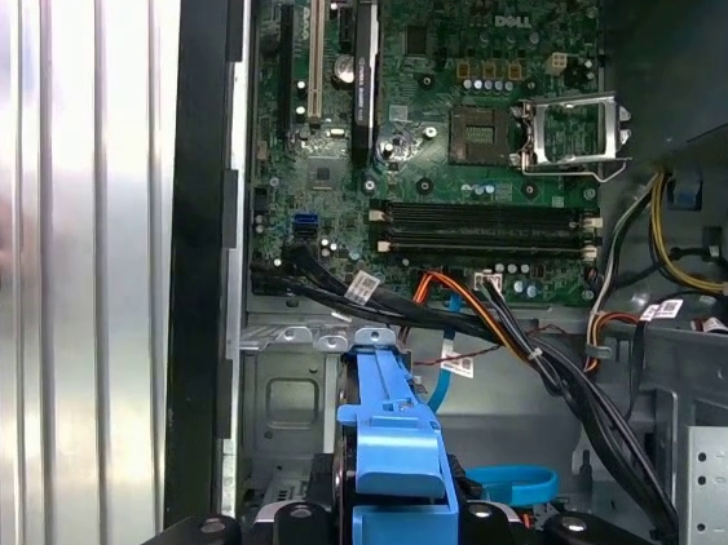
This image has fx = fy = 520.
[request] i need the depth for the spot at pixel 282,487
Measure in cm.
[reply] 35.1 centimetres.
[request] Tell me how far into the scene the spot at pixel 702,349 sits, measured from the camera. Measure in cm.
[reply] 25.9 centimetres.
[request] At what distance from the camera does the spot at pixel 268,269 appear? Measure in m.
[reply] 0.337 metres.
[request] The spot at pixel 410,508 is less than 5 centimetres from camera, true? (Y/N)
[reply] N.
